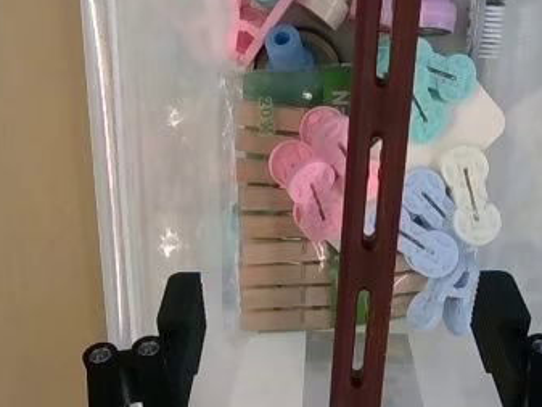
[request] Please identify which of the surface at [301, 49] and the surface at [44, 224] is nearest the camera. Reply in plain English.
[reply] The nearer one is the surface at [301, 49].
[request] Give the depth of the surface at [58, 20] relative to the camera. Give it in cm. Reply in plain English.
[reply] Approximately 39.5cm.
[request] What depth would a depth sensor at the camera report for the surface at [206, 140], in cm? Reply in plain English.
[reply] Its depth is about 35.0cm.
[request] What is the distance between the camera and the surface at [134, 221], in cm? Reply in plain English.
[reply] The surface at [134, 221] sits about 37.2cm away.
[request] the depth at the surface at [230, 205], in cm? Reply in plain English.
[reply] Roughly 34.8cm.
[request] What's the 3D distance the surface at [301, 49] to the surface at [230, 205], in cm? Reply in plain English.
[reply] approx 9.2cm
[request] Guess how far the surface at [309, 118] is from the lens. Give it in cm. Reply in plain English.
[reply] Maybe 31.5cm.
